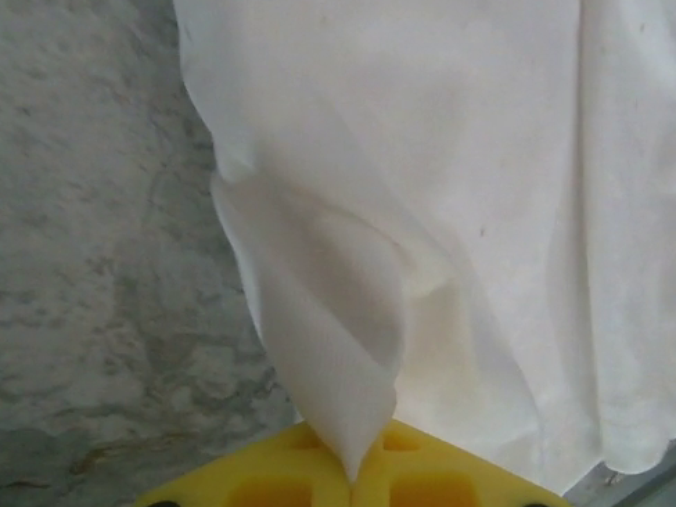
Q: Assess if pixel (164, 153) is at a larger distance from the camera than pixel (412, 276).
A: No
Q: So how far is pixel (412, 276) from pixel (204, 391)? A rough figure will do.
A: Roughly 49 millimeters
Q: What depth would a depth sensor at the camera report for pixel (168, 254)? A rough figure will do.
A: Roughly 100 millimeters
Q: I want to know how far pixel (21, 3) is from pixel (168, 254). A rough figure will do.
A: Roughly 46 millimeters
